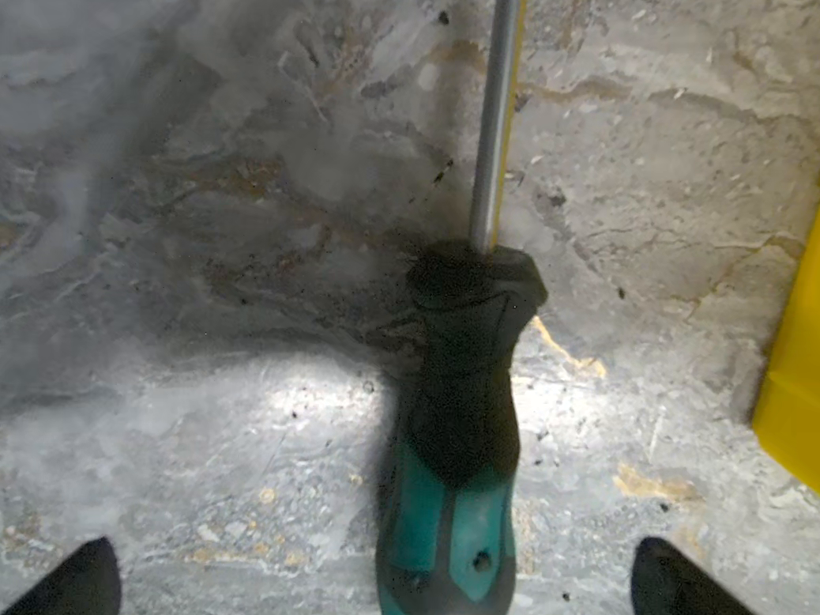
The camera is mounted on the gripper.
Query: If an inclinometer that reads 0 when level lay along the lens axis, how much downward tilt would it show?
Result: 69°
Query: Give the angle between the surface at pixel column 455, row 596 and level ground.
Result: 10°
